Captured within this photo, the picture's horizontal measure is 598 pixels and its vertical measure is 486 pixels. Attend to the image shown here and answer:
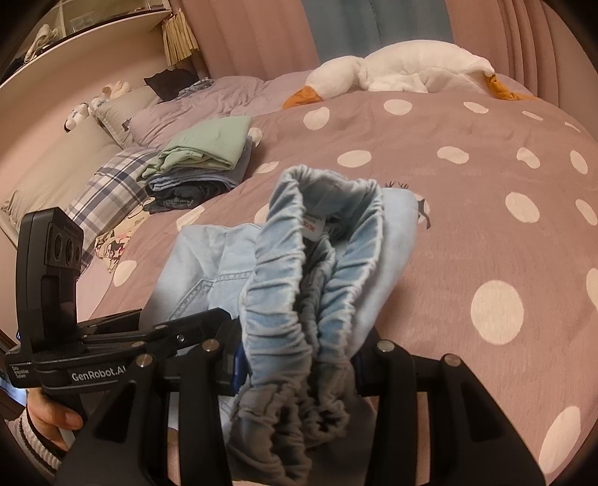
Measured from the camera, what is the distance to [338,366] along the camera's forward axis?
0.073m

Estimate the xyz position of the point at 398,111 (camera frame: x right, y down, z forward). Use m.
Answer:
(0.210, -0.283, 0.395)

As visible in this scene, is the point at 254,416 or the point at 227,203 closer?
the point at 254,416

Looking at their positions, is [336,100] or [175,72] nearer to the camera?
[336,100]

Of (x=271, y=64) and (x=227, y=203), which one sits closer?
(x=227, y=203)

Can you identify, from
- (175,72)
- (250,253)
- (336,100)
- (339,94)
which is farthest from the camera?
(175,72)

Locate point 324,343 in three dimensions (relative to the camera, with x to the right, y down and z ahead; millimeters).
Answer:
(9, 36, 77)

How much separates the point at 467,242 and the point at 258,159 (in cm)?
46.4

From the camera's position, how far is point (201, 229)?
19.5 centimetres

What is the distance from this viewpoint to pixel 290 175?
0.284 ft

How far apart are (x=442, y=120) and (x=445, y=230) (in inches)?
11.68

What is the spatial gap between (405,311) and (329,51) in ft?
4.129

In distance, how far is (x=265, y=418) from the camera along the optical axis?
0.201 feet

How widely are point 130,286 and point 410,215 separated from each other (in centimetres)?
43.4

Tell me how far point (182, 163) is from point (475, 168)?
0.545 meters

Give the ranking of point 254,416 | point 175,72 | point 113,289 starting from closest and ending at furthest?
point 254,416, point 113,289, point 175,72

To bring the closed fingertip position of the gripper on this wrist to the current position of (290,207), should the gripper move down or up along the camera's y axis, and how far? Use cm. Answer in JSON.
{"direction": "up", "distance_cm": 5.0}

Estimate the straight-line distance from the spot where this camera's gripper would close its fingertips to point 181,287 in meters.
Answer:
0.099

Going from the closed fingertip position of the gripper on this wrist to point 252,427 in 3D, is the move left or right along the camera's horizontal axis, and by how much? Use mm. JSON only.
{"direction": "left", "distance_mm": 18}

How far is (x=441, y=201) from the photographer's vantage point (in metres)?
0.267

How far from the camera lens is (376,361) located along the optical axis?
0.073 meters

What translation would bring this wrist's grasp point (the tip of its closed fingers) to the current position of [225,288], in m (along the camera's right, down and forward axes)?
(-0.056, -0.004, 0.029)

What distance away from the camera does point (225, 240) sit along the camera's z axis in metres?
0.184

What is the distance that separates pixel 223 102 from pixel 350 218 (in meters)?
1.071

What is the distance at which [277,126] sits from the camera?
52.2cm

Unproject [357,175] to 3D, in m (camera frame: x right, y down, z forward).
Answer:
(0.096, -0.115, 0.361)

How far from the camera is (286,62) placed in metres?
1.011
